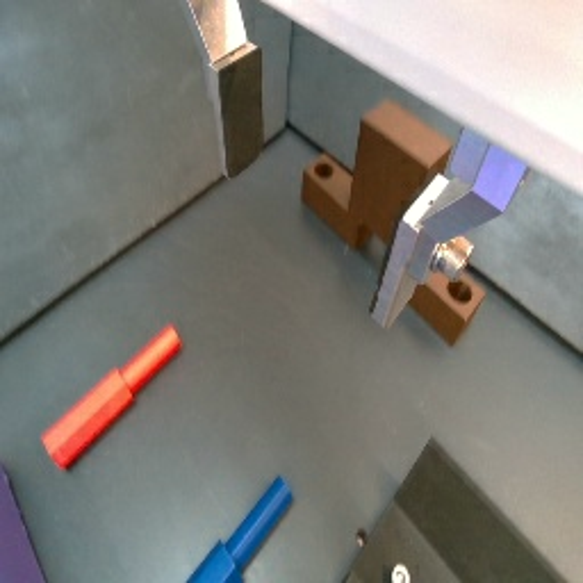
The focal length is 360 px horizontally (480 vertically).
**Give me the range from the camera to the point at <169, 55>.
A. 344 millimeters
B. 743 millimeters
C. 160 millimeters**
A.

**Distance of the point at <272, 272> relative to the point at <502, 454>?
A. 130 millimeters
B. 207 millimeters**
B.

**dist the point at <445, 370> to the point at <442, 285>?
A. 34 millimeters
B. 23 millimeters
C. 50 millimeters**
C.

